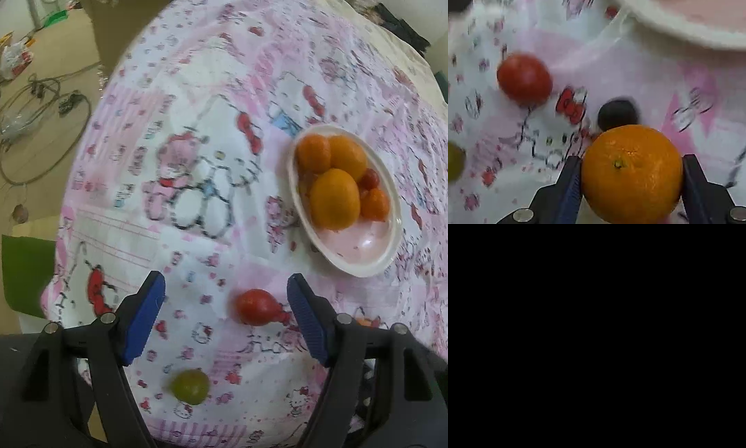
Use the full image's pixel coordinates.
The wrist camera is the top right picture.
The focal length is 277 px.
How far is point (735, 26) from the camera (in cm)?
14.8
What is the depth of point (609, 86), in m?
0.165
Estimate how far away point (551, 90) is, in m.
0.172
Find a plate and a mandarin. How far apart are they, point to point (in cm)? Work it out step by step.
Plate: at (732, 37), depth ≈ 13.0 cm
Mandarin: at (632, 176), depth ≈ 10.1 cm
Offset in the image plane ≈ 7.8 cm
Depth offset = 13.0 - 10.1 = 2.9 cm
Distance = sqrt(offset in the image plane^2 + depth offset^2) = sqrt(7.8^2 + 2.9^2) = 8.3 cm
